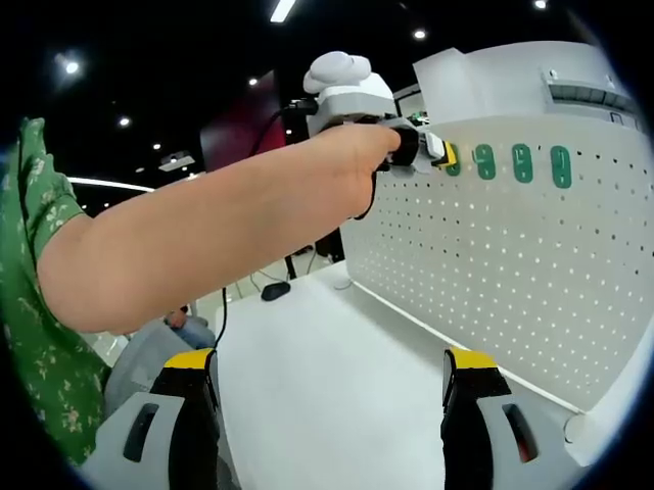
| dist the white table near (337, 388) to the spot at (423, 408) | 6 in |
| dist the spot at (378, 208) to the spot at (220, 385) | 19 in |
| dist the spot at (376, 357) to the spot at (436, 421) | 7 in |
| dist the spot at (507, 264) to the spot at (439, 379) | 8 in |
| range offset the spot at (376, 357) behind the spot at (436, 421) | 6 in |
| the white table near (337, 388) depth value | 12 in |
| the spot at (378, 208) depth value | 17 in |
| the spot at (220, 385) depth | 13 in |
